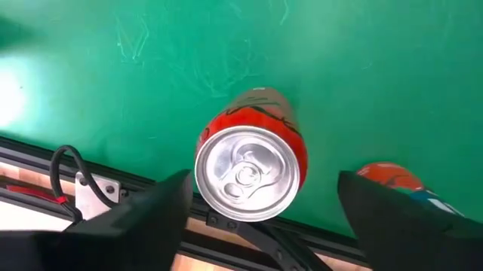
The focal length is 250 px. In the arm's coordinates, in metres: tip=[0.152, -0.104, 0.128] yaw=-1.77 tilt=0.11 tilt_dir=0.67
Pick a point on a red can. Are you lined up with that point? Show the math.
Red can: at (250, 153)
Where the gripper would land: (266, 176)
Gap right in the picture ≈ -0.007 m
Gap up in the picture ≈ 0.011 m
Picture right, in the arm's axes = (cos(yaw), sin(yaw)) = (cos(-1.77), sin(-1.77)) = (-0.198, -0.980)
Picture up, in the arm's axes = (-sin(yaw), cos(yaw)) = (0.980, -0.198)
Move = gap right * picture right + gap up * picture up = -0.007 * (-0.198, -0.980) + 0.011 * (0.980, -0.198) = (0.012, 0.005) m
New position = tip + move = (0.152, -0.104) + (0.012, 0.005) = (0.164, -0.099) m
Distance to move = sqrt(0.012^2 + 0.005^2) = 0.013 m
Lined up (within 0.02 m)? 0.013 < 0.02, so yes
